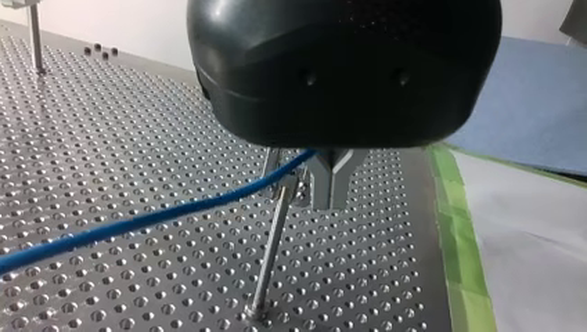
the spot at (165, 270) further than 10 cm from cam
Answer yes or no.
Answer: yes
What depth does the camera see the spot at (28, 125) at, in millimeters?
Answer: about 457 mm
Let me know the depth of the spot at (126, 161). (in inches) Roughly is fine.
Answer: about 17 in
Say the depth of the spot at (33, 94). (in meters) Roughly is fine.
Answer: about 0.52 m
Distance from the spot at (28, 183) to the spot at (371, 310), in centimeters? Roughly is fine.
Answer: about 32 cm
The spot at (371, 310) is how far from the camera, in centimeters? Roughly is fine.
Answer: about 34 cm
